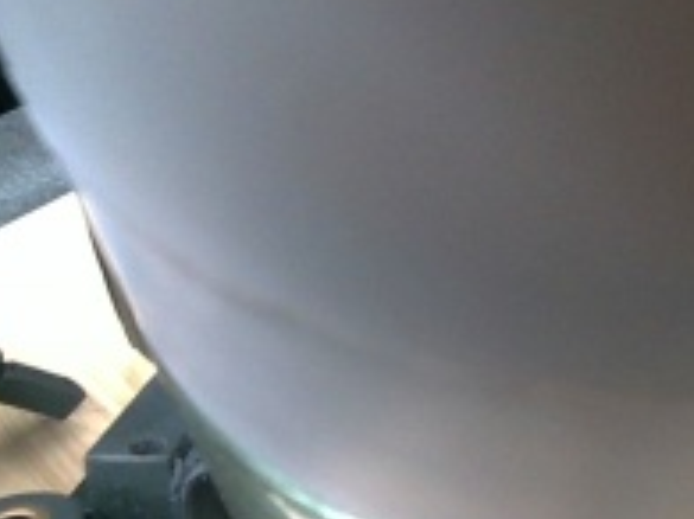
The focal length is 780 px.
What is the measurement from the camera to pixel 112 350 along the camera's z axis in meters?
0.438

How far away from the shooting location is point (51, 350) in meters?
0.440

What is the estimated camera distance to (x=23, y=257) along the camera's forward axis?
1.617ft

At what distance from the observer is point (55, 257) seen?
1.610ft

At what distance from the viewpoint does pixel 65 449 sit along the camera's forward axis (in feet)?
1.291

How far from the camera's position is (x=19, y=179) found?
4.263ft

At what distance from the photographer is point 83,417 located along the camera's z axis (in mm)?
407

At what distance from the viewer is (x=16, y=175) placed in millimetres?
1308
